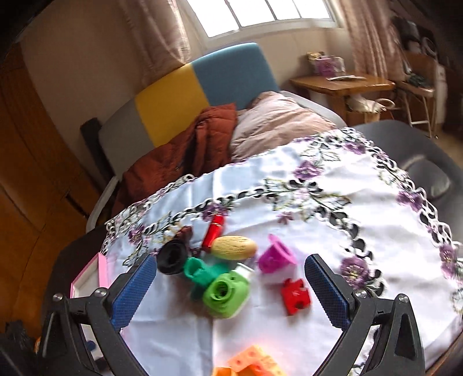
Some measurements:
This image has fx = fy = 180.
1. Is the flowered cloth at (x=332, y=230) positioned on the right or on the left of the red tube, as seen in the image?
right
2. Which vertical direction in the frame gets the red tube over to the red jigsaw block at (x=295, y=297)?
down
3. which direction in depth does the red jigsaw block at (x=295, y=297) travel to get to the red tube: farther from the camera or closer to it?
farther
